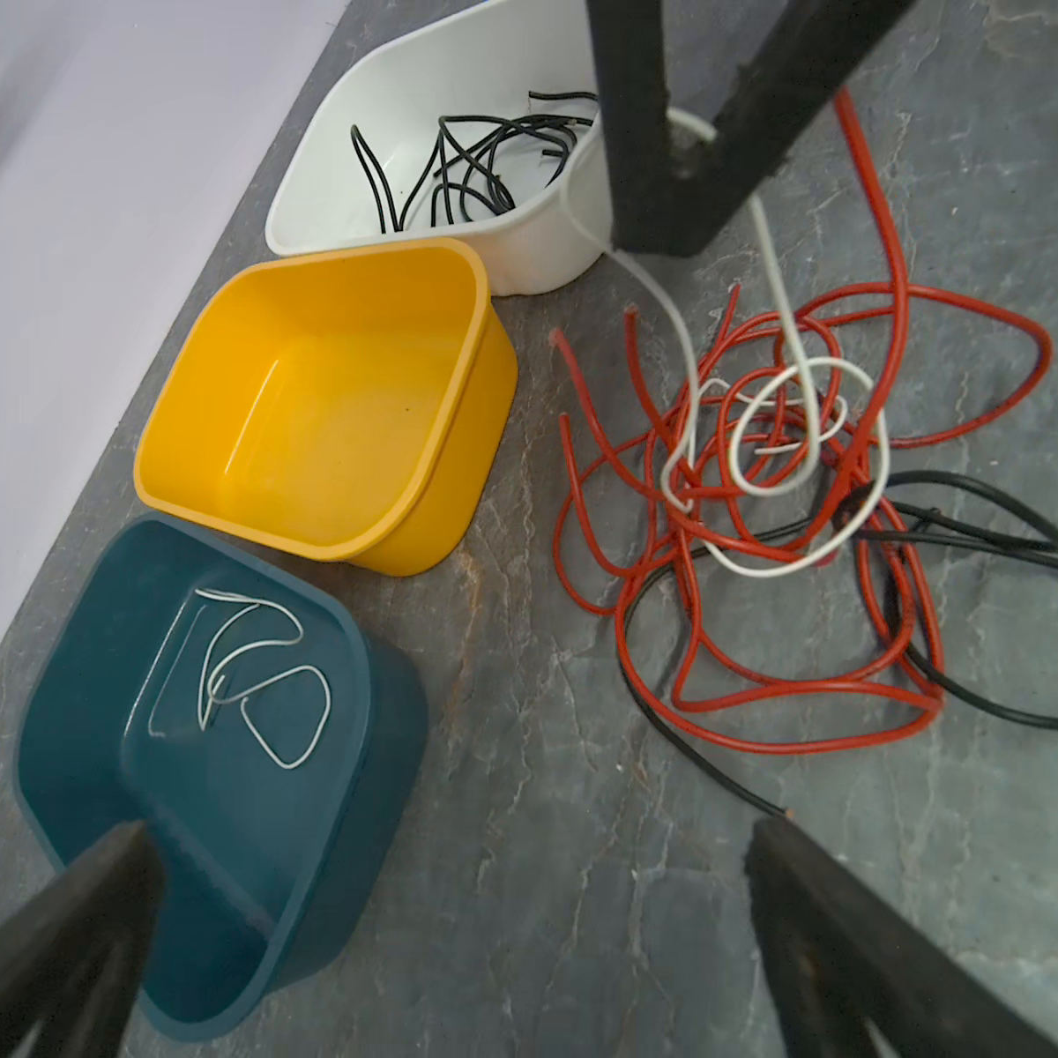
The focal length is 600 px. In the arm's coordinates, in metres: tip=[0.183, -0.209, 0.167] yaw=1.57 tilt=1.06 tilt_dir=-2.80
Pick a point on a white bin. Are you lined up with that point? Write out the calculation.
White bin: pixel (509, 49)
Where the gripper would land if it went straight down: (665, 864)
Error right in the image ≈ -0.003 m
Error up in the image ≈ 0.421 m
Image right, in the arm's axes = (cos(yaw), sin(yaw)) = (cos(1.57), sin(1.57)) = (0.001, 1.000)
Image up, in the arm's axes = (-sin(yaw), cos(yaw)) = (-1.000, 0.001)
Move = error right × image right + error up × image up = -0.003 × (0.001, 1.000) + 0.421 × (-1.000, 0.001) = (-0.421, -0.003) m
Target = tip + move = (0.183, -0.209) + (-0.421, -0.003) = (-0.238, -0.212) m
Distance to move = √((-0.421)² + (-0.003)²) = 0.421 m
Lined up (within 0.02 m)? 0.421 ≥ 0.02, so no
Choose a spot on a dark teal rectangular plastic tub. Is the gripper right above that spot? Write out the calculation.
Dark teal rectangular plastic tub: pixel (273, 843)
Where the gripper would land if it went straight down: (665, 864)
Error right in the image ≈ -0.189 m
Error up in the image ≈ 0.012 m
Image right, in the arm's axes = (cos(yaw), sin(yaw)) = (cos(1.57), sin(1.57)) = (0.001, 1.000)
Image up, in the arm's axes = (-sin(yaw), cos(yaw)) = (-1.000, 0.001)
Move = error right × image right + error up × image up = -0.189 × (0.001, 1.000) + 0.012 × (-1.000, 0.001) = (-0.012, -0.189) m
Target = tip + move = (0.183, -0.209) + (-0.012, -0.189) = (0.171, -0.398) m
Distance to move = √((-0.012)² + (-0.189)²) = 0.189 m
Lined up (within 0.02 m)? 0.189 ≥ 0.02, so no
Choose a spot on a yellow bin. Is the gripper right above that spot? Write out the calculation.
Yellow bin: pixel (320, 438)
Where the gripper would land if it went straight down: (665, 864)
Error right in the image ≈ -0.175 m
Error up in the image ≈ 0.235 m
Image right, in the arm's axes = (cos(yaw), sin(yaw)) = (cos(1.57), sin(1.57)) = (0.001, 1.000)
Image up, in the arm's axes = (-sin(yaw), cos(yaw)) = (-1.000, 0.001)
Move = error right × image right + error up × image up = -0.175 × (0.001, 1.000) + 0.235 × (-1.000, 0.001) = (-0.235, -0.175) m
Target = tip + move = (0.183, -0.209) + (-0.235, -0.175) = (-0.052, -0.384) m
Distance to move = √((-0.235)² + (-0.175)²) = 0.293 m
Lined up (within 0.02 m)? 0.293 ≥ 0.02, so no
